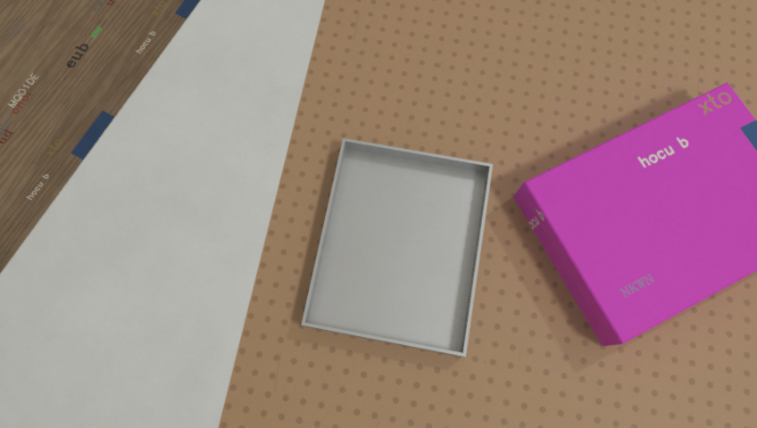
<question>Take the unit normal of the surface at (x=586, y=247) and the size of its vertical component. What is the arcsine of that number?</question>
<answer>90°</answer>
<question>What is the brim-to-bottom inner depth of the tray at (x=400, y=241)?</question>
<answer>1.1 cm</answer>
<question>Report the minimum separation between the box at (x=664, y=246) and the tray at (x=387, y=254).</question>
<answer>1.6 cm</answer>
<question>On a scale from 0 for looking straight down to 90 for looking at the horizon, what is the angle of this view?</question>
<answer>16°</answer>
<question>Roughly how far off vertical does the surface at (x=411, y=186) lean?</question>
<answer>90°</answer>
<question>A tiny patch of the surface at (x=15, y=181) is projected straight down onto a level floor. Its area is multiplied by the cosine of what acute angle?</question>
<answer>0°</answer>
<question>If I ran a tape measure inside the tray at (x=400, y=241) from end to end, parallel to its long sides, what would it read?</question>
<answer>10.4 cm</answer>
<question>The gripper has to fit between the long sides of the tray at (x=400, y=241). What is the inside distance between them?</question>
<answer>8.4 cm</answer>
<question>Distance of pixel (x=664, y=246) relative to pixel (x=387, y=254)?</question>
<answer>14.5 cm</answer>
